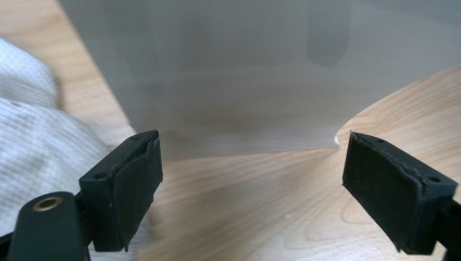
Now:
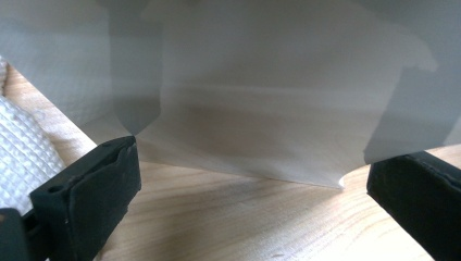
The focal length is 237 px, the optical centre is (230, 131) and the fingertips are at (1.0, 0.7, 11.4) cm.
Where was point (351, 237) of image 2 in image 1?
[347, 198]
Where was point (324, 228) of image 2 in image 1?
[324, 193]
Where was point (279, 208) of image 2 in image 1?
[287, 178]
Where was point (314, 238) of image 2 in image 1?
[317, 201]
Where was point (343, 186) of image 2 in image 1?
[338, 144]
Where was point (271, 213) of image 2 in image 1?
[280, 184]
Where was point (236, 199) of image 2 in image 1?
[250, 176]
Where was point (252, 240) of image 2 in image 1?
[268, 208]
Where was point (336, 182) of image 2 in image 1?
[332, 140]
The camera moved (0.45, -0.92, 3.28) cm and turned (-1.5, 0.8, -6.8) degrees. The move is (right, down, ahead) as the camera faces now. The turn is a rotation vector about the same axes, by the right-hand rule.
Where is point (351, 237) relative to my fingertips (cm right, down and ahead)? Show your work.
In image 1: (347, 198)
Lens distortion: small
Corrected for the turn = (347, 198) rotated by (1.5, -0.8, 6.8) degrees = (334, 204)
Parallax in y = 204 − 237 = -33 px
Pixels from centre = 204 − 131 = 73 px
Depth = (focal length × move down − pixels from centre × move ahead) / parallax = (237 × (-0.92) − 73 × 3.28) / (-33) = (-218.04 − 239.44) / (-33) = -457.48 / (-33) = 13.9 cm
Right of the camera = (x − centre x) × depth / focal length = (351 − 230) × 13.9 / 237 = 7.1 cm
Down from the camera = (y − centre y) × depth / focal length = (237 − 131) × 13.9 / 237 = 6.2 cm
From the fingertips = (right, down, depth) − fingertips = (7.1, 6.2, 13.9) − (1.0, 0.7, 11.4) = (6.1, 5.5, 2.5) cm
Would closing now pinch that exact spot? no
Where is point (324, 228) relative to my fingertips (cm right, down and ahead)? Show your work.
In image 1: (324, 193)
Lens distortion: small
Corrected for the turn = (324, 193) rotated by (1.5, -0.8, 6.8) degrees = (312, 196)
Parallax in y = 196 − 228 = -32 px
Pixels from centre = 196 − 131 = 65 px
Depth = (focal length × move down − pixels from centre × move ahead) / parallax = (237 × (-0.92) − 65 × 3.28) / (-32) = (-218.04 − 213.2) / (-32) = -431.24 / (-32) = 13.5 cm
Right of the camera = (x − centre x) × depth / focal length = (324 − 230) × 13.5 / 237 = 5.4 cm
Down from the camera = (y − centre y) × depth / focal length = (228 − 131) × 13.5 / 237 = 5.5 cm
From the fingertips = (right, down, depth) − fingertips = (5.4, 5.5, 13.5) − (1.0, 0.7, 11.4) = (4.4, 4.8, 2.1) cm
Would closing now pinch that exact spot? no
